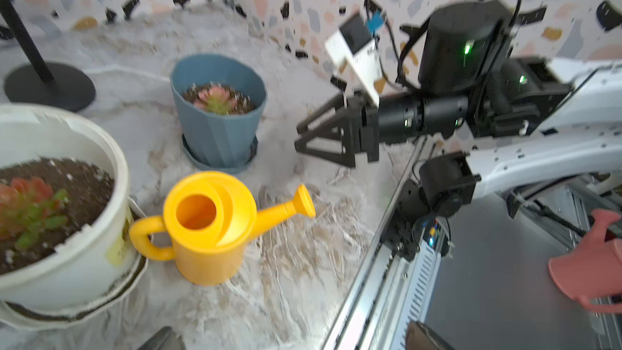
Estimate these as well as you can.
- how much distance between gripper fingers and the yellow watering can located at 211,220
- 0.204 m from the fingertips.
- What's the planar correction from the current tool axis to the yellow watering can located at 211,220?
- The gripper should go 0.094 m left and 0.053 m down.
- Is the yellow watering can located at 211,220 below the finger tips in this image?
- No.
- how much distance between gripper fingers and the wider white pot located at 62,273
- 0.204 m from the fingertips.
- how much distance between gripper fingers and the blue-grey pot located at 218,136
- 0.301 m from the fingertips.
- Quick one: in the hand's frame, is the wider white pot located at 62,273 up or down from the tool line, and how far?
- The up/down move of the end effector in its own frame that lines it up with the wider white pot located at 62,273 is 0.043 m down.
